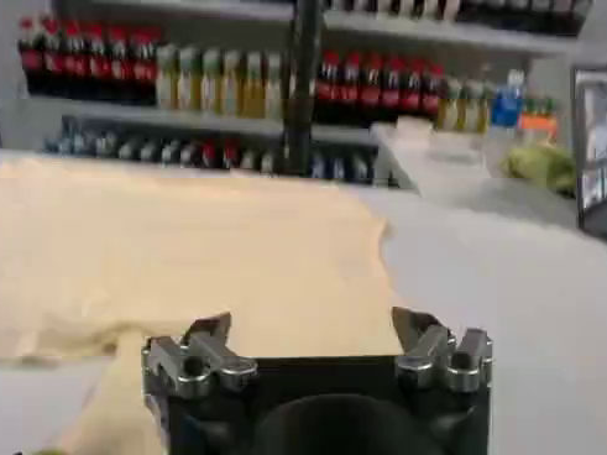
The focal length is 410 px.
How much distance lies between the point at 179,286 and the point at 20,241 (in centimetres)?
17.4

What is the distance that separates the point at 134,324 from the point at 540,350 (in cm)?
34.4

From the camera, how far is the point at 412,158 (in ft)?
2.67

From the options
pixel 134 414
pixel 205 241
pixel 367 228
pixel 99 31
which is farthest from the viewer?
pixel 99 31

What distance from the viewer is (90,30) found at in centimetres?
128.8

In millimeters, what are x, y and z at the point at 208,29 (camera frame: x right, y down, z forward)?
(-314, -654, 1358)

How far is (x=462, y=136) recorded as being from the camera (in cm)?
103.4

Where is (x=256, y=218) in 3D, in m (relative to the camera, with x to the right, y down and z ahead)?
(-0.058, -0.011, 0.504)

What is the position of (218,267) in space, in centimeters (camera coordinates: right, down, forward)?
(-8.4, 4.0, 40.3)

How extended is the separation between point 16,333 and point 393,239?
387 millimetres

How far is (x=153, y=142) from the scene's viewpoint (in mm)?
1390

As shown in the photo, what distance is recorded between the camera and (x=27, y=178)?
52.4cm

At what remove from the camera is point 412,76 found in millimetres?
1259

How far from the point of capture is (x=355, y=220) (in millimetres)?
534

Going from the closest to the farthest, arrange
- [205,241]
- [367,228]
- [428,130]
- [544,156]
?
[205,241]
[367,228]
[544,156]
[428,130]

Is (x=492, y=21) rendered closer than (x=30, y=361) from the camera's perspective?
No

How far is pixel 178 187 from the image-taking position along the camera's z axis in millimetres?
557

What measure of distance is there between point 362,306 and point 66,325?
0.808 ft

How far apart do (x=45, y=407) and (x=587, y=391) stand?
0.39 m

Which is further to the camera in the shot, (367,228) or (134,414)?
(367,228)

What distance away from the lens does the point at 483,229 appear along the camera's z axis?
560 millimetres

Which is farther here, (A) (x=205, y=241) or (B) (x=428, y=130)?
(B) (x=428, y=130)

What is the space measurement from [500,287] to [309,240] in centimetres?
21.2
